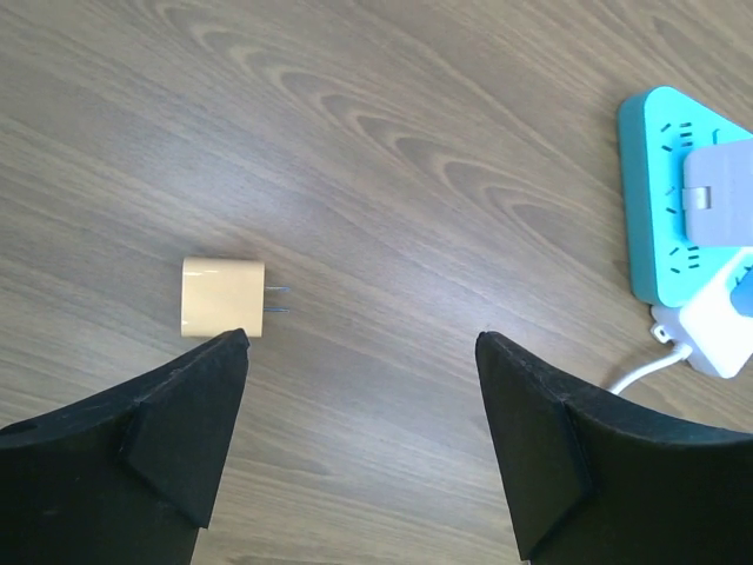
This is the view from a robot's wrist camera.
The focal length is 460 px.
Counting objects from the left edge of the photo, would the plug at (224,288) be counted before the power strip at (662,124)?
Yes
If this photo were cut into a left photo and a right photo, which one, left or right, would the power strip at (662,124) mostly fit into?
Right
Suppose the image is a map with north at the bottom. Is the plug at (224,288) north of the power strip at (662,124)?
Yes
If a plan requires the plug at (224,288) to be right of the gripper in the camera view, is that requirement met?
No
